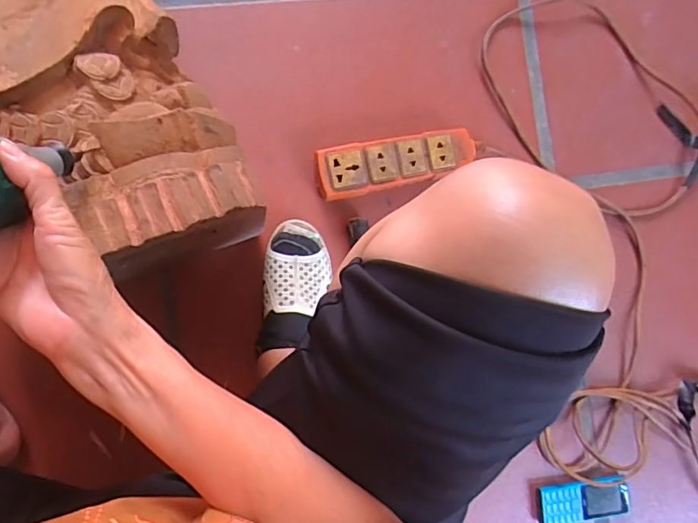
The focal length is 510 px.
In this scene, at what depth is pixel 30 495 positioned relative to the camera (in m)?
0.370

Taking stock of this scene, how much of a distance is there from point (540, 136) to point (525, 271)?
0.552 meters

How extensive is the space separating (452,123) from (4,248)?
0.545 metres

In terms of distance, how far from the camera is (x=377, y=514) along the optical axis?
1.015 feet

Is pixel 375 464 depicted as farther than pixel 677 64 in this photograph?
No

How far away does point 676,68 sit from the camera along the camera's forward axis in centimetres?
79.2

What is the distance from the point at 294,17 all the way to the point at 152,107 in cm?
30.1

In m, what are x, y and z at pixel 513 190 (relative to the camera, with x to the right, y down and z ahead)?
(0.075, -0.032, 0.241)

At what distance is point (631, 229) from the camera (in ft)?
2.406

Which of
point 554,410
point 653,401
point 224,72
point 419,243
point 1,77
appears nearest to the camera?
point 419,243

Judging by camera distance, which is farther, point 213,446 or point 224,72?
point 224,72

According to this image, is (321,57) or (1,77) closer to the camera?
(1,77)

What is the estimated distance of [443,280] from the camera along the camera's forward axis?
0.810ft

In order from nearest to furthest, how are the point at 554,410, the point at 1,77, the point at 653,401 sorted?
the point at 554,410
the point at 1,77
the point at 653,401

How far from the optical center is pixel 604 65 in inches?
29.58

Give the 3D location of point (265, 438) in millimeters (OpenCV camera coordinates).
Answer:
(-52, 110, 313)

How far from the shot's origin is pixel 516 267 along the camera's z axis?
0.232 m

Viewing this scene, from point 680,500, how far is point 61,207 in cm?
85.6

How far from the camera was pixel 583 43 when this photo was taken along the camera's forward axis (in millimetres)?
747

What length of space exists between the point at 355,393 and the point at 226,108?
19.00 inches

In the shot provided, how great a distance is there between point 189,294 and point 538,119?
525 mm

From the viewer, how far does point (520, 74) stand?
72.0cm

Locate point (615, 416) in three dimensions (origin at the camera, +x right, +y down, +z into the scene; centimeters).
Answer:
(35.2, 20.6, 71.1)
